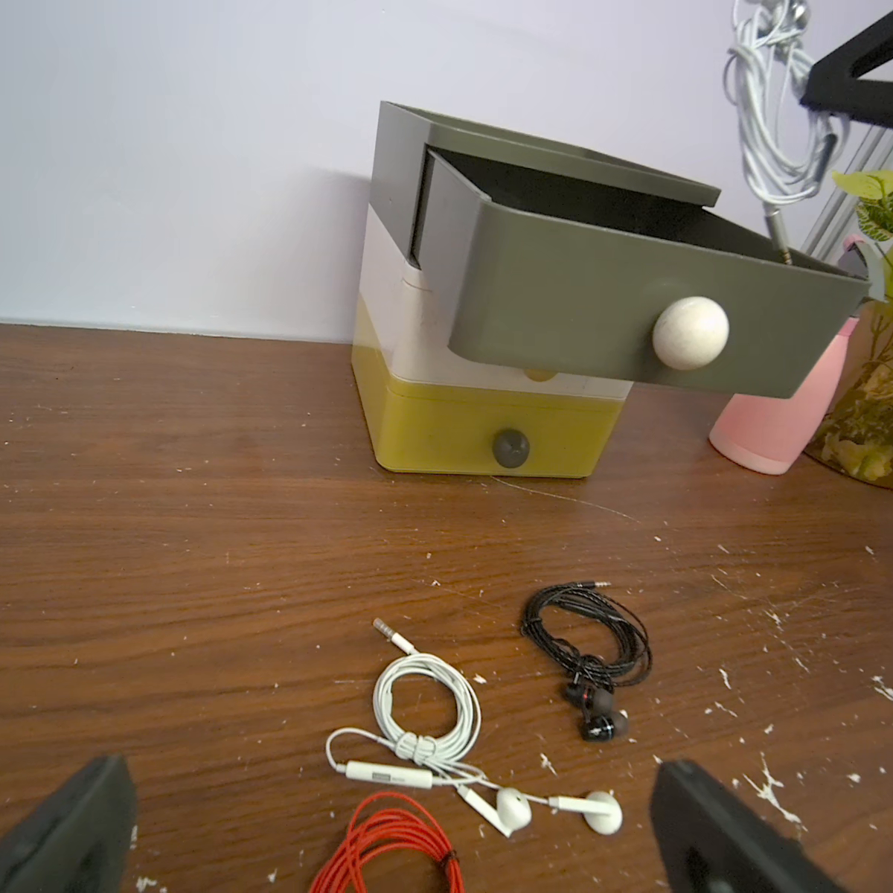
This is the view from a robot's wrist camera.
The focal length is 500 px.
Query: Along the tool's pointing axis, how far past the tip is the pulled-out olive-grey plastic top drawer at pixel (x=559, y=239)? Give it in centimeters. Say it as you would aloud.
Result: Sixteen centimetres
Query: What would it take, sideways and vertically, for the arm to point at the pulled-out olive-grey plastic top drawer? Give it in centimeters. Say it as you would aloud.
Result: Right six centimetres; up eight centimetres
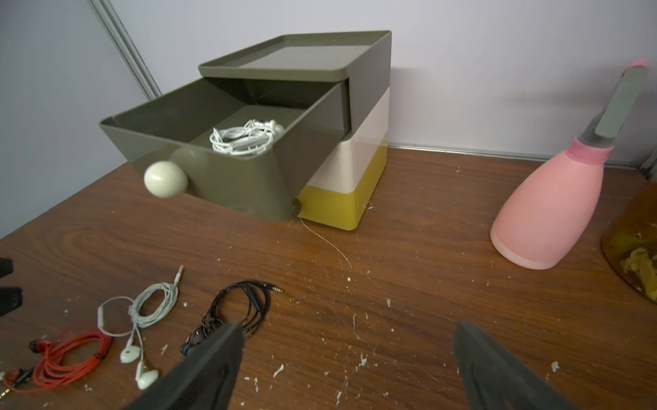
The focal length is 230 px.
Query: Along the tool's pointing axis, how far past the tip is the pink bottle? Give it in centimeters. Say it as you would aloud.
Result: Sixteen centimetres
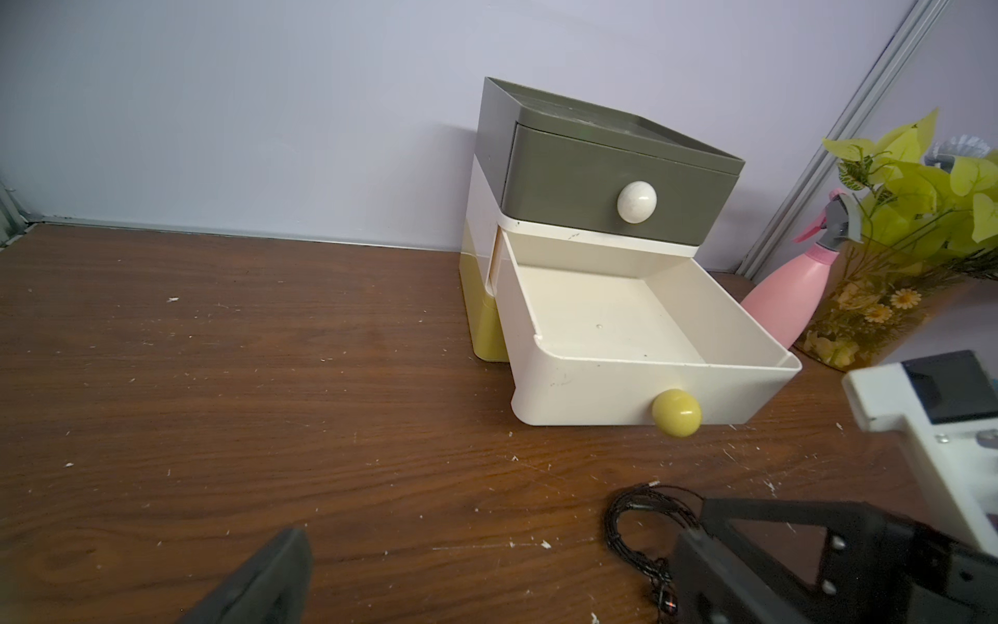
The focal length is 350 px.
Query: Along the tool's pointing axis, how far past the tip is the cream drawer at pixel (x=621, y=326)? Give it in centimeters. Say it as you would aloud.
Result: Twenty-three centimetres
